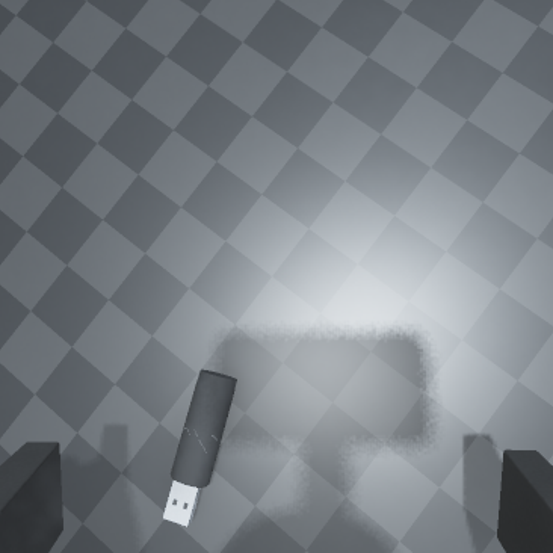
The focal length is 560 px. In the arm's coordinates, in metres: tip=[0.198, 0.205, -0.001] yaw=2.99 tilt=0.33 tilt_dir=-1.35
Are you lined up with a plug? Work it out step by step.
Plug: pixel (198, 444)
Spot straight below the gripper: (297, 456)
Error right in the picture ≈ -0.030 m
Error up in the picture ≈ 0.004 m
Picture right, in the arm's axes = (cos(yaw), sin(yaw)) = (cos(2.99), sin(2.99)) = (-0.989, 0.151)
Picture up, in the arm's axes = (-sin(yaw), cos(yaw)) = (-0.151, -0.989)
Move = error right * picture right + error up * picture up = -0.030 * (-0.989, 0.151) + 0.004 * (-0.151, -0.989) = (0.029, -0.008) m
Target = tip + move = (0.198, 0.205) + (0.029, -0.008) = (0.227, 0.197) m
Distance to move = sqrt(0.029^2 + (-0.008)^2) = 0.030 m
Lined up (within 0.02 m)? 0.030 >= 0.02, so no
